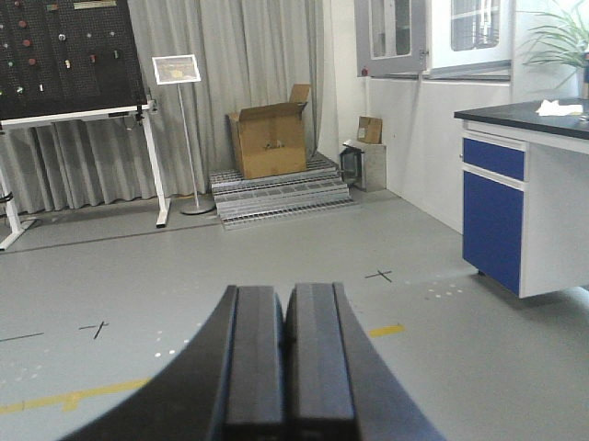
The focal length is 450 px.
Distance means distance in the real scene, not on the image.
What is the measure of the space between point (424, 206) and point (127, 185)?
2.348 m

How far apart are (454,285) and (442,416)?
0.825 m

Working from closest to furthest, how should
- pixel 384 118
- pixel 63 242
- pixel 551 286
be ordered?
1. pixel 551 286
2. pixel 63 242
3. pixel 384 118

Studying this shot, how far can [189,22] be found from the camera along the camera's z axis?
3.552 meters

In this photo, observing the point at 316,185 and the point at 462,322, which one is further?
the point at 316,185

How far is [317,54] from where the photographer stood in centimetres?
379.9

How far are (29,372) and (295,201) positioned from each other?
196.6 centimetres

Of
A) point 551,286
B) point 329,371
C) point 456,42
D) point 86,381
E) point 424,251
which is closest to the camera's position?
point 329,371

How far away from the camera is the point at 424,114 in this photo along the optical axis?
2.837 m

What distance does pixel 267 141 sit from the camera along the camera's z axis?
334.8cm

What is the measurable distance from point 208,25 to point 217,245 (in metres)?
1.894

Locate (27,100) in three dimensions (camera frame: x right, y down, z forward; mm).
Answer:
(-1621, -628, 2881)

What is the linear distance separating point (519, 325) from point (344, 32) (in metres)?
2.732

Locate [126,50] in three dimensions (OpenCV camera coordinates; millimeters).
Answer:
(-1001, -952, 2894)

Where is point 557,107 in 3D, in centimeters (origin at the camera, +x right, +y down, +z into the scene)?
(96.8, -33.2, 163.1)

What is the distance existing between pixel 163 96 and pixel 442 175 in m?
2.233

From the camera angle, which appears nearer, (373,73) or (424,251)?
(424,251)

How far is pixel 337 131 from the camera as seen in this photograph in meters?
3.946

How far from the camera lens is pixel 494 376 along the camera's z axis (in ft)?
4.839

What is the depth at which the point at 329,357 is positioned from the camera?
0.289 ft

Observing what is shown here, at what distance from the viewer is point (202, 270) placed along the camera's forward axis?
2440mm

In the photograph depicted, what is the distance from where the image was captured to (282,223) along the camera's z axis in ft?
9.995

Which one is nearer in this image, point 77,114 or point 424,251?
point 424,251
